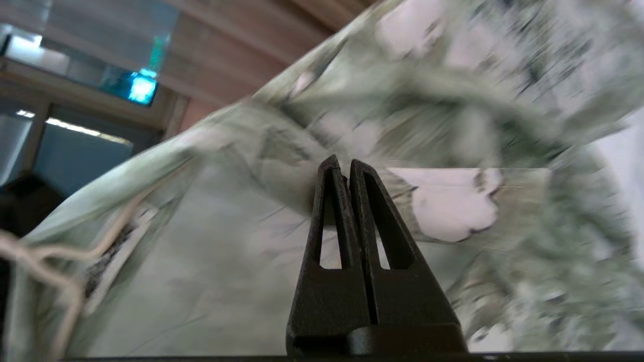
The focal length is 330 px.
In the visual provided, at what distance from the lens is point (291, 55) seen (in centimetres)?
160.7

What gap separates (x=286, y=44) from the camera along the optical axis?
62.84 inches
